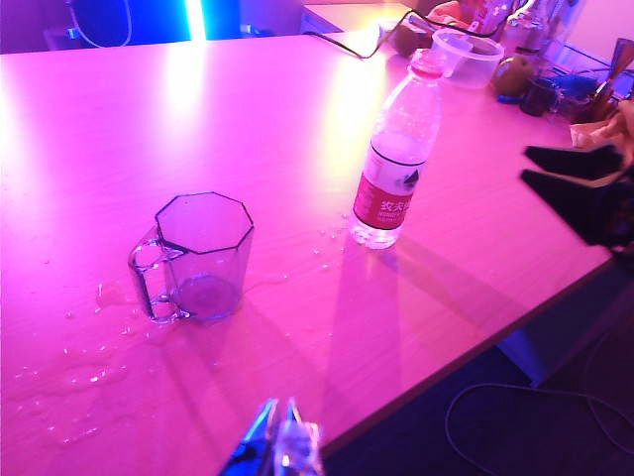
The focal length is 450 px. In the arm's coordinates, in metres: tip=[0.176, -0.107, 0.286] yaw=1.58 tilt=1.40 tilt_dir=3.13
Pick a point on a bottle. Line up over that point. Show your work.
Bottle: pixel (406, 128)
Where the gripper would land: below the image
Error right in the image: about 0.100 m
Error up in the image: about 0.380 m
Image right, in the arm's axes = (cos(yaw), sin(yaw)) = (cos(1.58), sin(1.58)) = (-0.009, 1.000)
Image up, in the arm's axes = (-sin(yaw), cos(yaw)) = (-1.000, -0.009)
Move = error right * image right + error up * image up = 0.100 * (-0.009, 1.000) + 0.380 * (-1.000, -0.009) = (-0.381, 0.097) m
Goal = tip + move = (0.176, -0.107) + (-0.381, 0.097) = (-0.205, -0.010) m
Distance to move = sqrt((-0.381)^2 + 0.097^2) = 0.393 m
Lined up already (within 0.02 m)? 0.393 >= 0.02, so no
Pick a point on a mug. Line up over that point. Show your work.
Mug: pixel (188, 263)
Where the gripper would land: below the image
Error right in the image: about -0.086 m
Error up in the image: about 0.223 m
Image right, in the arm's axes = (cos(yaw), sin(yaw)) = (cos(1.58), sin(1.58)) = (-0.009, 1.000)
Image up, in the arm's axes = (-sin(yaw), cos(yaw)) = (-1.000, -0.009)
Move = error right * image right + error up * image up = -0.086 * (-0.009, 1.000) + 0.223 * (-1.000, -0.009) = (-0.222, -0.088) m
Goal = tip + move = (0.176, -0.107) + (-0.222, -0.088) = (-0.046, -0.195) m
Distance to move = sqrt((-0.222)^2 + (-0.088)^2) = 0.239 m
Lined up already (within 0.02 m)? 0.239 >= 0.02, so no
